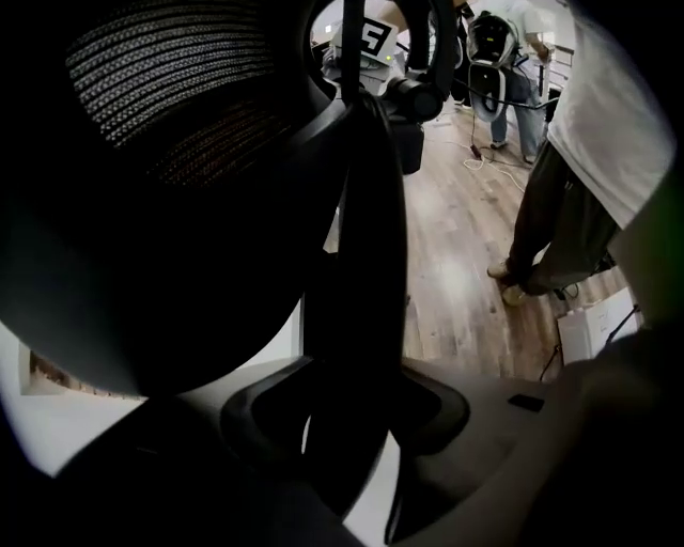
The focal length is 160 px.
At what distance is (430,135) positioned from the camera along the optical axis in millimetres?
1461

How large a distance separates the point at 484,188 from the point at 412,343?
1342 mm

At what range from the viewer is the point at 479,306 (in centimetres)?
77.7

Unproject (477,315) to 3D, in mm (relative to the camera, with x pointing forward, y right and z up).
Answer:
(767, 780, -246)

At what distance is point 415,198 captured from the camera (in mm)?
1246

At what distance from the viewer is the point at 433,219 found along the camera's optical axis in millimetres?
1108

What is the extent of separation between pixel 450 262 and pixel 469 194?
63.9cm

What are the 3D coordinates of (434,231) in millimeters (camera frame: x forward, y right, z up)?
(1072, 667, 312)

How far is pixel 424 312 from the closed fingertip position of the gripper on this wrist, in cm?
97.2

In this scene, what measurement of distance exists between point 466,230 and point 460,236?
0.074m

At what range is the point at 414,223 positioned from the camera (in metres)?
1.172

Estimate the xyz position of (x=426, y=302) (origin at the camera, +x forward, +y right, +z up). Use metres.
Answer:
(0.937, 0.523, -0.184)

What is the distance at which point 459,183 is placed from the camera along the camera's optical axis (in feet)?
3.595

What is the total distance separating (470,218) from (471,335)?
81.8cm

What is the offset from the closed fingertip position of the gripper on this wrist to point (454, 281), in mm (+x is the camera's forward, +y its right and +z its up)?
(787, 692, 4)

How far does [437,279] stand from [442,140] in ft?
5.523

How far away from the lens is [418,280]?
3.323 feet

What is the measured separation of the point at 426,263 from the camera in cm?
102.4

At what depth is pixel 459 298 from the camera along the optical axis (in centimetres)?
85.2

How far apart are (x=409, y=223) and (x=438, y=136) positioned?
1389 mm
